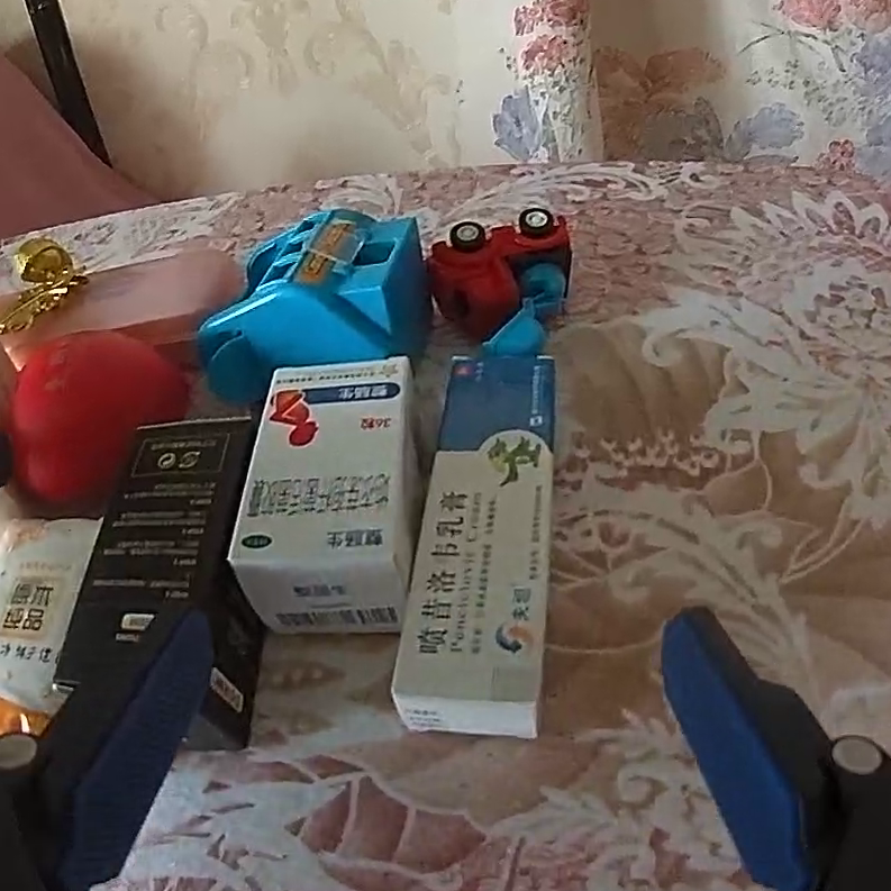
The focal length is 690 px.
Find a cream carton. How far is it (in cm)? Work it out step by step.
Position in the image: (473, 627)
Endpoints: (420, 538), (548, 548)
Span in pixels = sqrt((548 - 420)^2 + (548 - 538)^2) = 128 px
Physical span: about 3.1 cm
Distance = focal length * physical span / span in pixels = 690 * 3.1 / 128 = 16.7 cm
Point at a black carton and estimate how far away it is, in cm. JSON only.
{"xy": [167, 526], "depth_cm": 16.4}
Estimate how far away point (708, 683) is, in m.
0.092
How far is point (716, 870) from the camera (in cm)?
12.4
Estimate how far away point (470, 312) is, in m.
0.243
